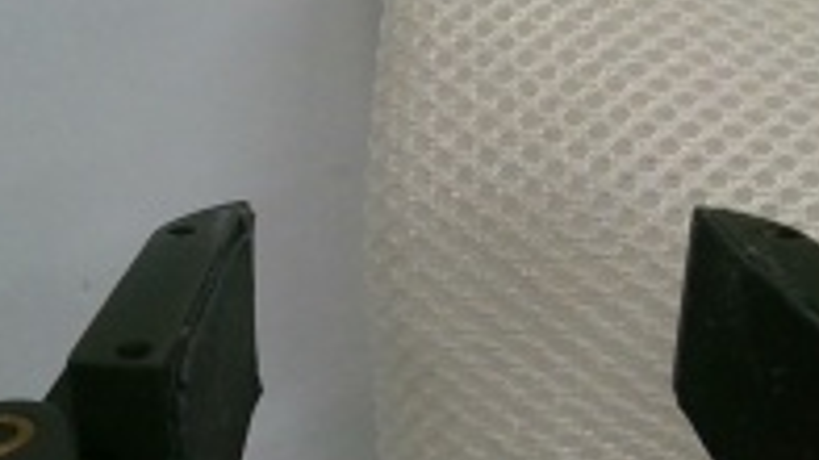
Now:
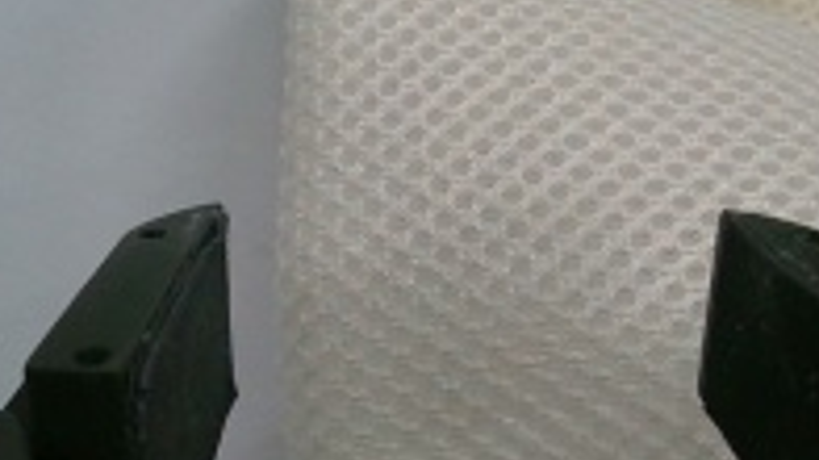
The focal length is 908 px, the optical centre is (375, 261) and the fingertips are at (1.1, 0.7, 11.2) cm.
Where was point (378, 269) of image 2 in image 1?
[467, 199]
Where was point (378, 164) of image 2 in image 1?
[471, 100]
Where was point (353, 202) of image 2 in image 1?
[444, 135]
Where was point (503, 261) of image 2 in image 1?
[570, 207]
